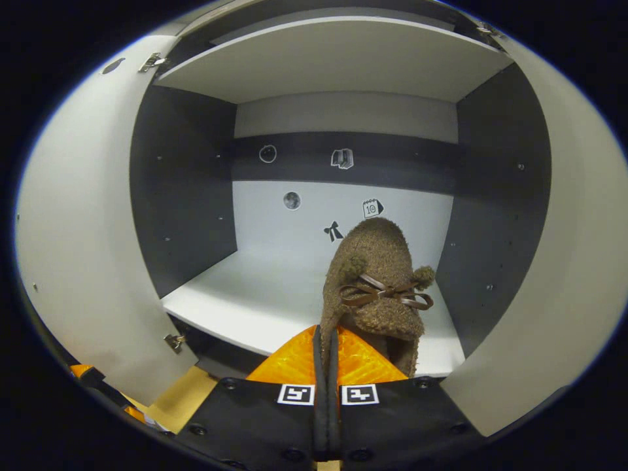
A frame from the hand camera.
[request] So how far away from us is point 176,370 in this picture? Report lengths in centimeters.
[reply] Maybe 26.1 centimeters.
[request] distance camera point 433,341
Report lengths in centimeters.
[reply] About 21.7 centimeters from the camera.
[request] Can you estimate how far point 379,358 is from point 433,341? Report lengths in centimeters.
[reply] Just about 20.3 centimeters.
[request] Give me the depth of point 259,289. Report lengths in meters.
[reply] Point 259,289 sits about 0.358 meters away.
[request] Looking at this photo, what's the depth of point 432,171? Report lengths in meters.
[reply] It's roughly 0.338 meters from the lens.
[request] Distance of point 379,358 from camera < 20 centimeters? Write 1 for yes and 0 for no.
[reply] 1
